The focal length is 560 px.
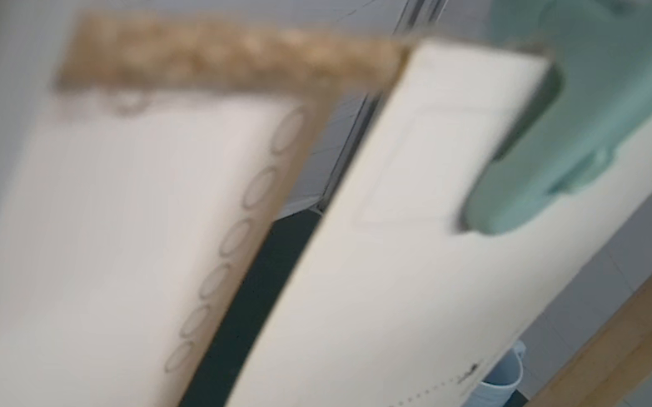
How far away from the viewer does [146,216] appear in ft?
0.20

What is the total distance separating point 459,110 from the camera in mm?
79

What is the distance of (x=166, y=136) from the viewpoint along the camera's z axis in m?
0.06

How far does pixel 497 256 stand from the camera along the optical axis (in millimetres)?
119

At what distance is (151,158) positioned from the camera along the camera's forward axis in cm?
5.7

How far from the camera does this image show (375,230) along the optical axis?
0.08 meters

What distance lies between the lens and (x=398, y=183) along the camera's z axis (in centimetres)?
8.0
